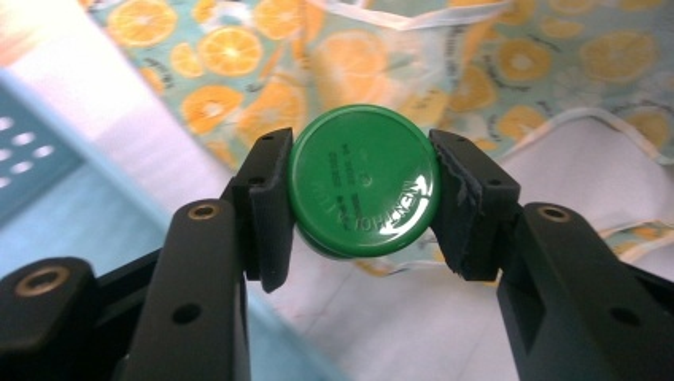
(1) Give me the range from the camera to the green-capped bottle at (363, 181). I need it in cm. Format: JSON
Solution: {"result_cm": 7.9}
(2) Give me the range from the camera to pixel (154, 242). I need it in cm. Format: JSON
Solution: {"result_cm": 22.4}
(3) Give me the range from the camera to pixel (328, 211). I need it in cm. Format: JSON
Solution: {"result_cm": 7.7}
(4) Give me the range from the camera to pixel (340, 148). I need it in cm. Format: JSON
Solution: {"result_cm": 8.0}
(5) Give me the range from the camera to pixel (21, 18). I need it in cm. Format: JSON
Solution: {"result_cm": 27.7}
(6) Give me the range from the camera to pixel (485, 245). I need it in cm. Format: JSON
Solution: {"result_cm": 7.3}
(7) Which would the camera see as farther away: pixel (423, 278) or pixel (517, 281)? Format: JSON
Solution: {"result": "pixel (423, 278)"}
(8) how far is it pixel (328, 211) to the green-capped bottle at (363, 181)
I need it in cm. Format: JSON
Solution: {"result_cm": 1.1}
